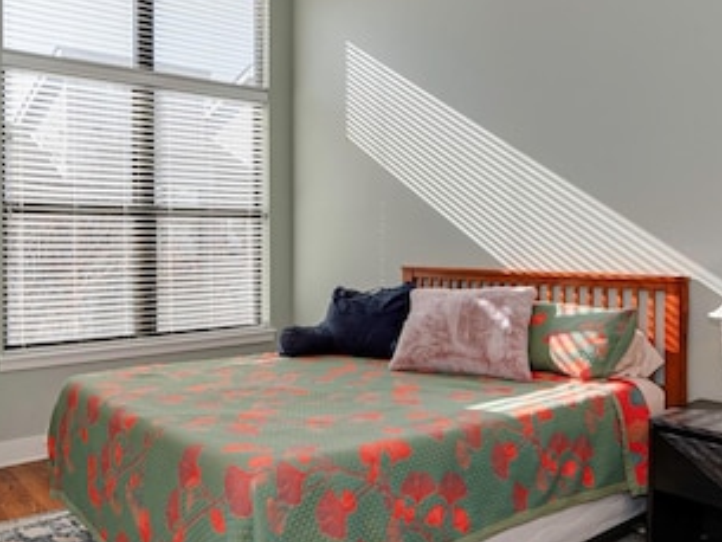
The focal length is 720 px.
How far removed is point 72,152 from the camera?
12.6ft

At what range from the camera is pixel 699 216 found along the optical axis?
2995 mm

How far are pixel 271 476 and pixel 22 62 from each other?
293 centimetres

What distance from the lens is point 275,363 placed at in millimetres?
3264

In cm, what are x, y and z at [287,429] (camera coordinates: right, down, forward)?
(-22, 46, 209)

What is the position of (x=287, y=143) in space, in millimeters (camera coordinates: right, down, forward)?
(-515, -873, 4809)

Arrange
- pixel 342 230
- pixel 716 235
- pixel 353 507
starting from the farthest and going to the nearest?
pixel 342 230, pixel 716 235, pixel 353 507

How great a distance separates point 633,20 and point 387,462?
7.38 ft

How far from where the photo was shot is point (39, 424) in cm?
378

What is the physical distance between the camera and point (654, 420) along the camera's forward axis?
8.74 ft

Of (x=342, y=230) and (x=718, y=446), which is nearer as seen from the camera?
(x=718, y=446)

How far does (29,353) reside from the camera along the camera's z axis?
12.1 ft

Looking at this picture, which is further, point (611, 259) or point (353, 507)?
point (611, 259)

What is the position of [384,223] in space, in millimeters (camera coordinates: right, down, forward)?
(117, -284, 4232)

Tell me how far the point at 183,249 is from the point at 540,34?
2361 mm

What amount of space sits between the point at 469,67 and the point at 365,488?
2511 mm

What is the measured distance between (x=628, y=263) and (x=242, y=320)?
8.06 feet

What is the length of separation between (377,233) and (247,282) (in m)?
1.01

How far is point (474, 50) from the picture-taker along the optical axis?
146 inches

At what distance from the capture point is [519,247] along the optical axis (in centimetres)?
358

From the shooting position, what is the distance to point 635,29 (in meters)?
3.15

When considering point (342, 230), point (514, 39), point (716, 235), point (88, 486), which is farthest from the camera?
point (342, 230)

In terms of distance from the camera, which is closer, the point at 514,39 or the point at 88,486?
the point at 88,486
